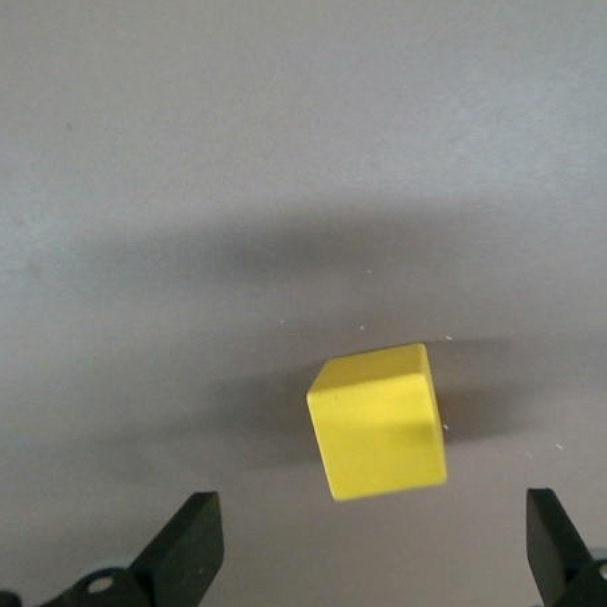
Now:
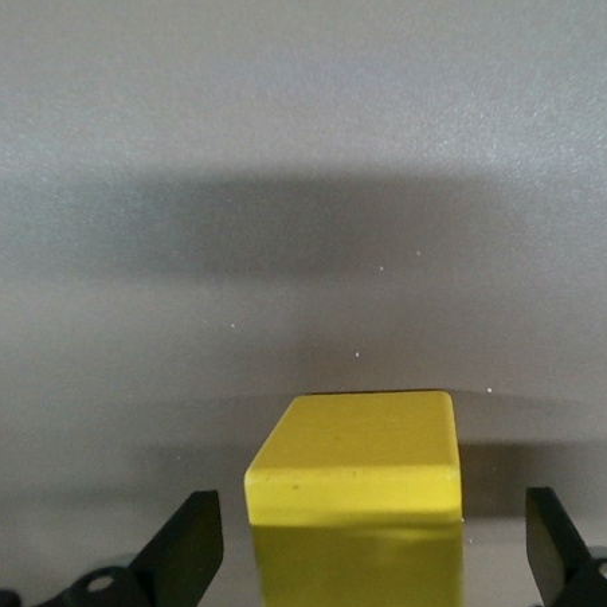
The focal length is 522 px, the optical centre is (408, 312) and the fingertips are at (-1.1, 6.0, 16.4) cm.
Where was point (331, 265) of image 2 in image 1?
[338, 275]
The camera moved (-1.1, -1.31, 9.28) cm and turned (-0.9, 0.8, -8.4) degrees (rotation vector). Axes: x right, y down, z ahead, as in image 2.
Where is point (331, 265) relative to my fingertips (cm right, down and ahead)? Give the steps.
Same point in image 1: (338, 275)
Lens distortion: small
With the camera's turn undone = (338, 275) rotated by (0.9, -0.8, 8.4) degrees = (337, 256)
Shift in y = 256 - 265 = -9 px, too small to triangulate
Estimated depth ≈ 15.4 cm
Right of the camera = (x - centre x) · depth / focal length = (331 - 408) · 15.4 / 522 = -2.3 cm
Down from the camera = (y - centre y) · depth / focal length = (265 - 312) · 15.4 / 522 = -1.4 cm
Offset = (right, down, depth) - fingertips = (-2.3, -1.4, 15.4) - (-1.1, 6.0, 16.4) = (-1.2, -7.4, -1.0) cm
Would the fingertips close on that exact spot? no
